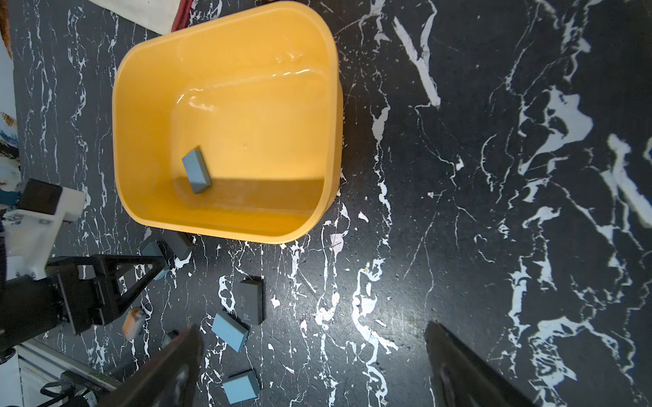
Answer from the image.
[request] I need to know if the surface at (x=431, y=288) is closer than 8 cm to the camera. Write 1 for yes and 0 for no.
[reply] 0
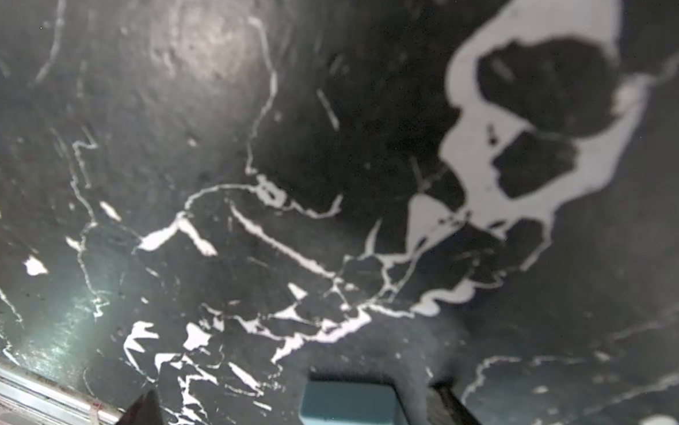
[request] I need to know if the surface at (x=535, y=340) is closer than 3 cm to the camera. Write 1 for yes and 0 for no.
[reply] 0
